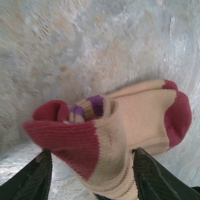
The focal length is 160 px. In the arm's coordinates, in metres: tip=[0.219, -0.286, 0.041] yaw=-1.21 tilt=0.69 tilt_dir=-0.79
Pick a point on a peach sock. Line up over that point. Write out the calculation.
Peach sock: at (137, 113)
Spot straight below the gripper: (93, 157)
Offset right in the image ≈ 0.075 m
Offset up in the image ≈ 0.007 m
Image right, in the arm's axes = (cos(yaw), sin(yaw)) = (cos(-1.21), sin(-1.21)) = (0.353, -0.936)
Image up, in the arm's axes = (-sin(yaw), cos(yaw)) = (0.936, 0.353)
Move = offset right · image right + offset up · image up = 0.075 · (0.353, -0.936) + 0.007 · (0.936, 0.353) = (0.033, -0.068) m
Goal = tip + move = (0.219, -0.286) + (0.033, -0.068) = (0.252, -0.354) m
Length of the move = √(0.033² + (-0.068)²) = 0.076 m
Lined up already (within 0.02 m)? 0.076 ≥ 0.02, so no
